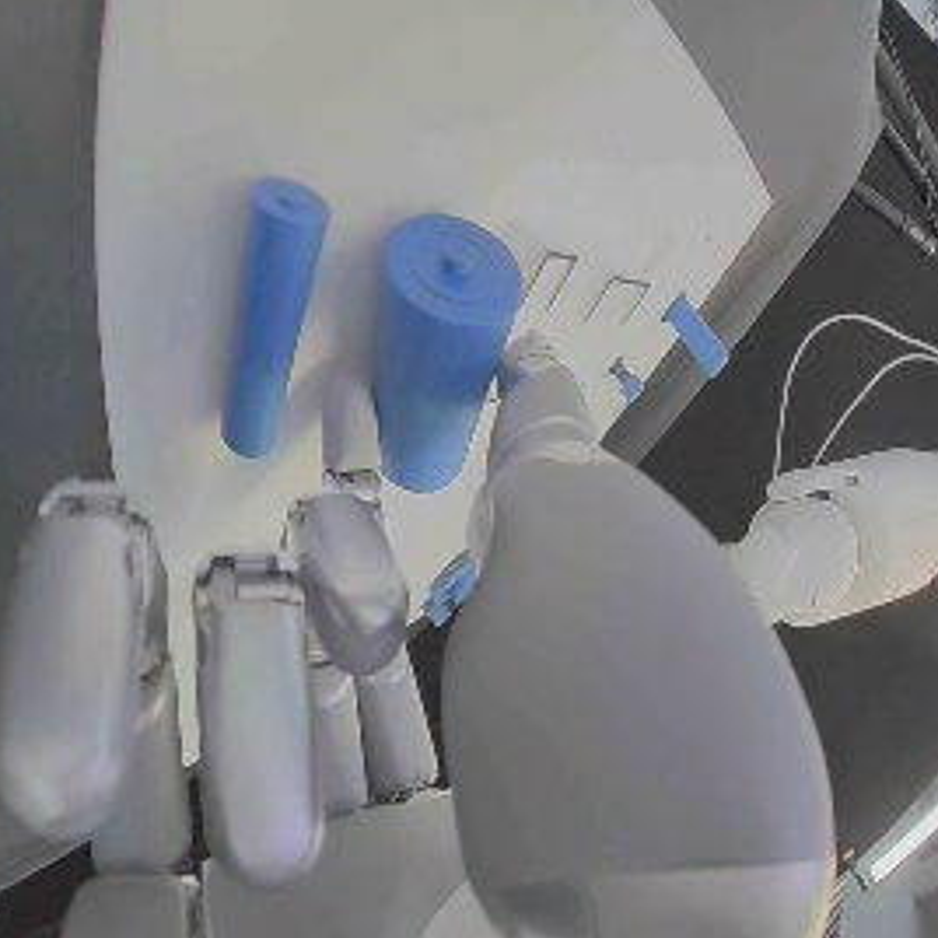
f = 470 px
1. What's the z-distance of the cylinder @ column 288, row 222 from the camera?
Around 7.0 centimeters.
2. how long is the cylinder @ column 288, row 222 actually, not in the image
Around 5.0 centimeters.
